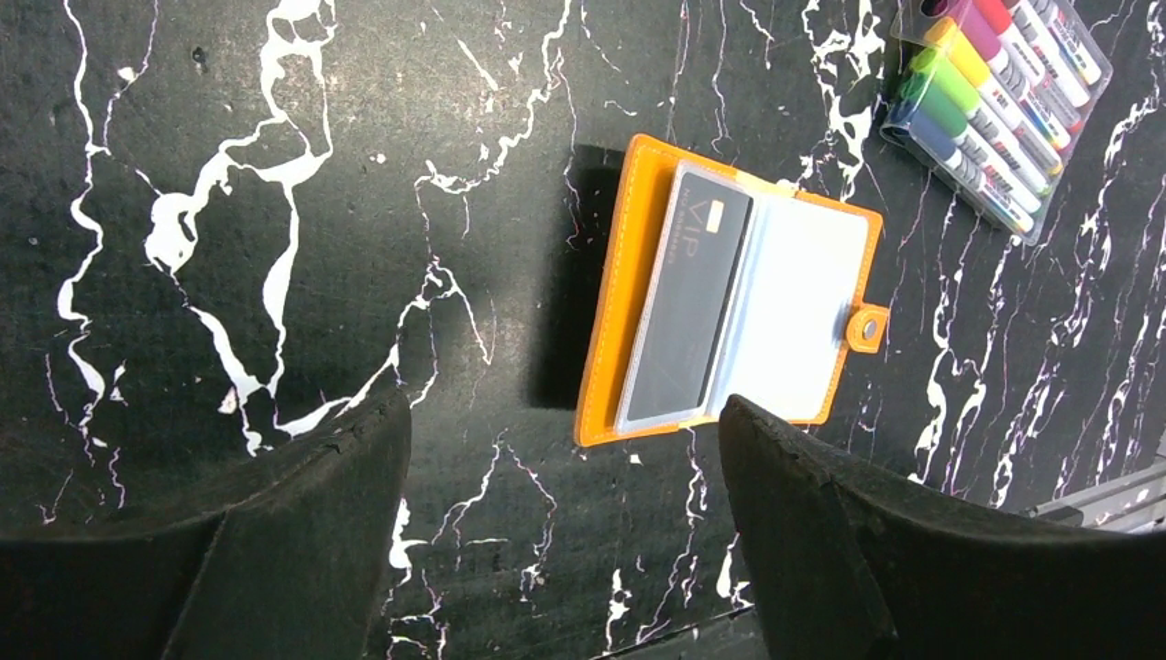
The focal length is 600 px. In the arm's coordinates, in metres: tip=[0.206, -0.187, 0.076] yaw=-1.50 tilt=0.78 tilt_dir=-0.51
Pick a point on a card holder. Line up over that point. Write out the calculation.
Card holder: pixel (730, 315)
Going straight down, the gripper lands at: (477, 348)
Offset right in the picture ≈ 0.100 m
Offset up in the picture ≈ 0.005 m
Picture right, in the arm's axes = (cos(yaw), sin(yaw)) = (cos(-1.50), sin(-1.50)) = (0.071, -0.997)
Picture up, in the arm's axes = (-sin(yaw), cos(yaw)) = (0.997, 0.071)
Move = offset right × picture right + offset up × picture up = 0.100 × (0.071, -0.997) + 0.005 × (0.997, 0.071) = (0.012, -0.099) m
Goal = tip + move = (0.206, -0.187) + (0.012, -0.099) = (0.218, -0.286) m
Length of the move = √(0.012² + (-0.099)²) = 0.100 m
Lined up before moving (within 0.02 m)? 0.100 ≥ 0.02, so no
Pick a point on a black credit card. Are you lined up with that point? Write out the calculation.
Black credit card: pixel (701, 244)
Going straight down, the gripper lands at: (477, 348)
Offset right in the picture ≈ 0.075 m
Offset up in the picture ≈ 0.035 m
Picture right, in the arm's axes = (cos(yaw), sin(yaw)) = (cos(-1.50), sin(-1.50)) = (0.071, -0.997)
Picture up, in the arm's axes = (-sin(yaw), cos(yaw)) = (0.997, 0.071)
Move = offset right × picture right + offset up × picture up = 0.075 × (0.071, -0.997) + 0.035 × (0.997, 0.071) = (0.040, -0.072) m
Goal = tip + move = (0.206, -0.187) + (0.040, -0.072) = (0.246, -0.259) m
Length of the move = √(0.040² + (-0.072)²) = 0.082 m
Lined up (within 0.02 m)? 0.082 ≥ 0.02, so no
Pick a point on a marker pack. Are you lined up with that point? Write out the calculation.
Marker pack: pixel (1005, 69)
Going straight down, the gripper lands at: (477, 348)
Offset right in the picture ≈ 0.256 m
Offset up in the picture ≈ 0.109 m
Picture right, in the arm's axes = (cos(yaw), sin(yaw)) = (cos(-1.50), sin(-1.50)) = (0.071, -0.997)
Picture up, in the arm's axes = (-sin(yaw), cos(yaw)) = (0.997, 0.071)
Move = offset right × picture right + offset up × picture up = 0.256 × (0.071, -0.997) + 0.109 × (0.997, 0.071) = (0.127, -0.247) m
Goal = tip + move = (0.206, -0.187) + (0.127, -0.247) = (0.333, -0.434) m
Length of the move = √(0.127² + (-0.247)²) = 0.278 m
Lined up (within 0.02 m)? 0.278 ≥ 0.02, so no
